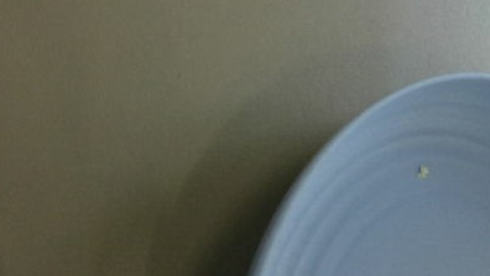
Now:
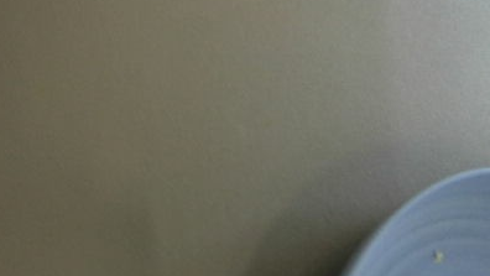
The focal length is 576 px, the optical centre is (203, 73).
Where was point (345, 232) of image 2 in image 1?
[324, 128]
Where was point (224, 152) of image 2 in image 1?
[198, 18]
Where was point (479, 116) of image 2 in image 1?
[482, 38]
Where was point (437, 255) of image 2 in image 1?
[422, 167]
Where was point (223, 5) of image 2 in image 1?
out of view
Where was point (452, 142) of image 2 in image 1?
[450, 58]
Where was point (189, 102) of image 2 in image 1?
out of view
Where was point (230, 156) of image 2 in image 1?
[205, 23]
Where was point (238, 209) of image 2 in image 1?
[207, 81]
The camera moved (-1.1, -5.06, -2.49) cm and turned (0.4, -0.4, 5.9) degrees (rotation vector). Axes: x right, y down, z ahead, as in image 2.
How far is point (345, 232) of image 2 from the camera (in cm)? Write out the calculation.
Same point in image 1: (324, 128)
Lens distortion: small
Without the rotation = (324, 128) rotated by (-0.4, 0.4, -5.9) degrees = (334, 119)
Parallax in y = 119 − 232 = -113 px
Pixels from centre = 119 − 73 = 46 px
Depth = (focal length × move down − pixels from centre × move ahead) / parallax = (576 × (-5.06) − 46 × (-2.49)) / (-113) = (-2914.56 − (-114.54)) / (-113) = -2800.02 / (-113) = 24.8 cm
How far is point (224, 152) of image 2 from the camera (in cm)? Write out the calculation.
Same point in image 1: (198, 18)
Lens distortion: small
Without the rotation = (198, 18) rotated by (-0.4, 0.4, -5.9) degrees = (197, 23)
Parallax in y = 23 − 152 = -129 px
Pixels from centre = 23 − 73 = -50 px
Depth = (focal length × move down − pixels from centre × move ahead) / parallax = (576 × (-5.06) − (-50) × (-2.49)) / (-129) = (-2914.56 − 124.5) / (-129) = -3039.06 / (-129) = 23.6 cm
